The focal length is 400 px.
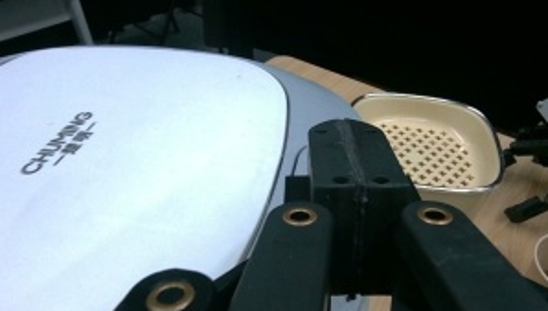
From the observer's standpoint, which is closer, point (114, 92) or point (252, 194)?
point (252, 194)

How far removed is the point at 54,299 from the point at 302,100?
11.8 centimetres

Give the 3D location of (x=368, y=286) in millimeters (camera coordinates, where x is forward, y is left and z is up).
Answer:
(87, -21, -29)

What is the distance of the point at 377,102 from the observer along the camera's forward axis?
16.31 inches

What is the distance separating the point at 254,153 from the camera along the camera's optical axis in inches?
5.86

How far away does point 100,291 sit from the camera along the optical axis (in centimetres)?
10.9

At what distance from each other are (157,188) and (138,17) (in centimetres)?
234.9

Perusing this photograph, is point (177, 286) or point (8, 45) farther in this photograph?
point (8, 45)

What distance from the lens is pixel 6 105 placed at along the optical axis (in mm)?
177

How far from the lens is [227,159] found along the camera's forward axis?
14.7 cm

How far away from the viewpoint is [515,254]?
0.40 m

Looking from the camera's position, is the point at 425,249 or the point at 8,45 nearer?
the point at 425,249

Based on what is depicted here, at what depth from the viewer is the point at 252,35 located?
5.257ft

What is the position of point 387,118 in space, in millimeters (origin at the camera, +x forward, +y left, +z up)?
(419, -121, 39)

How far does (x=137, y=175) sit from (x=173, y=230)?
29 millimetres

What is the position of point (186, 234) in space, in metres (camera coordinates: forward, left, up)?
(0.122, 0.026, -0.024)

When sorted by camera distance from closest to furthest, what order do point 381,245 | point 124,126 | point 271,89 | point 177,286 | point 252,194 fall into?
point 177,286 → point 381,245 → point 252,194 → point 124,126 → point 271,89

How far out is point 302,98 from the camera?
182mm

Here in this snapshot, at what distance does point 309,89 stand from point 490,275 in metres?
0.14

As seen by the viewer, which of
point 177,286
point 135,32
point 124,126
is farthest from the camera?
point 135,32

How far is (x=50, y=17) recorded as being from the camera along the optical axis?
1.85 metres

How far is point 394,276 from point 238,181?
0.225 ft

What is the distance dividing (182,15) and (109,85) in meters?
2.42
